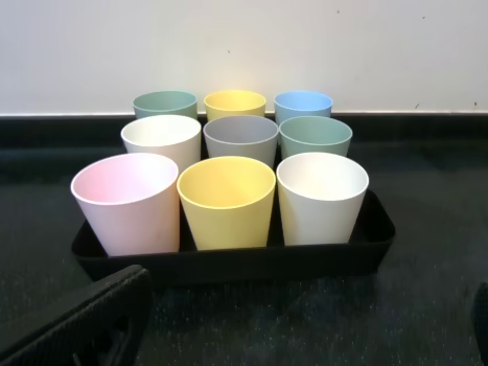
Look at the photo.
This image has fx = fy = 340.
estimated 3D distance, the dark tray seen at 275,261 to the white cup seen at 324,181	8.6 centimetres
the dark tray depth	27.2 centimetres
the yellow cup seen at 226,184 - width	6.4 centimetres
